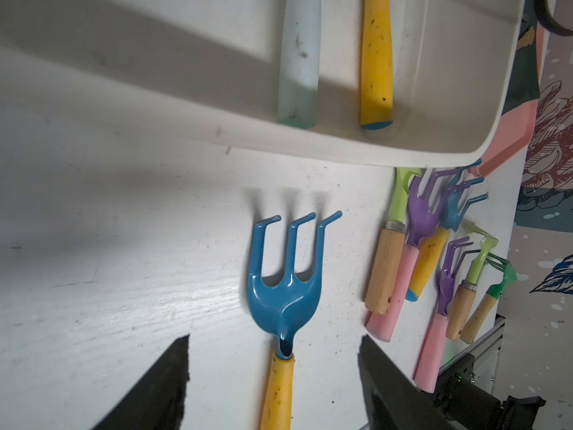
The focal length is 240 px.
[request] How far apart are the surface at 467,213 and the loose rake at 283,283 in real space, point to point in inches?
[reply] About 14.1 inches apart.
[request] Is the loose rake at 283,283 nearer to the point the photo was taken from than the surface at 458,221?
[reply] Yep
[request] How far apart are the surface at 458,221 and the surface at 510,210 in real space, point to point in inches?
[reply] Close to 11.0 inches.
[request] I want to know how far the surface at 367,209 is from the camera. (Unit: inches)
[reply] I'd estimate 9.7 inches.
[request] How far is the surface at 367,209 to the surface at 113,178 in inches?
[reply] It comes to 8.4 inches.
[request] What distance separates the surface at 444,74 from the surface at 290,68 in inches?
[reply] 6.2 inches
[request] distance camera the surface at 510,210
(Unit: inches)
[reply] Somewhere near 21.0 inches.
